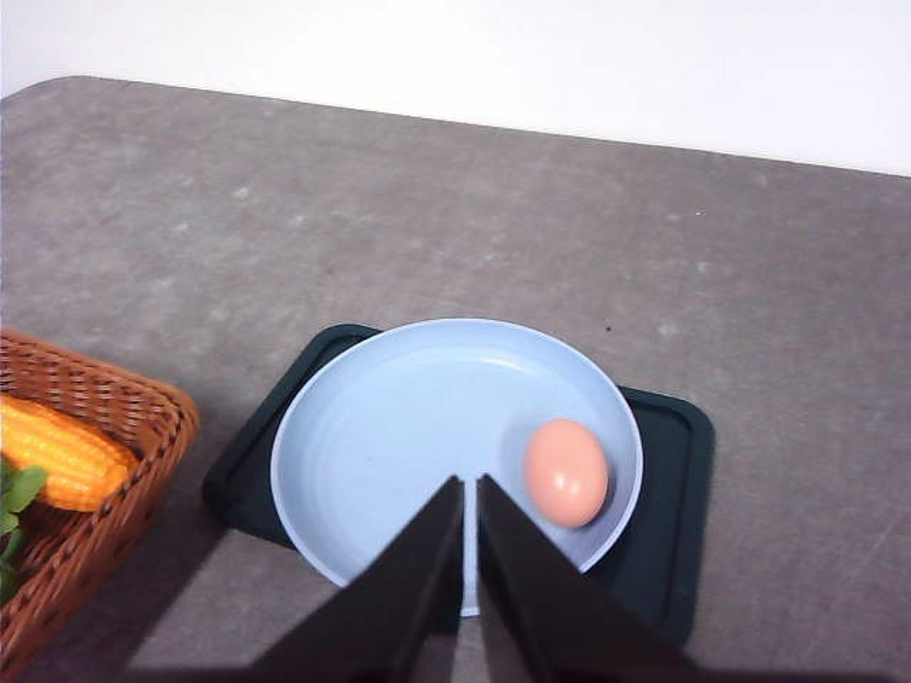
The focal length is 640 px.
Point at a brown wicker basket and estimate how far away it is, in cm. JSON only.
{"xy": [71, 551], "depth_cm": 27.8}
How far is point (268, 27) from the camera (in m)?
0.74
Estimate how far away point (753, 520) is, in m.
0.35
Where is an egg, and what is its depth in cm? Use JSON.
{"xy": [567, 473], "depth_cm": 32.2}
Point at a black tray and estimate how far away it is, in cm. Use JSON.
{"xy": [649, 569], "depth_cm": 32.7}
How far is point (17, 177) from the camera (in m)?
0.66
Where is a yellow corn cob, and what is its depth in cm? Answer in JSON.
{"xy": [87, 463], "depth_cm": 33.2}
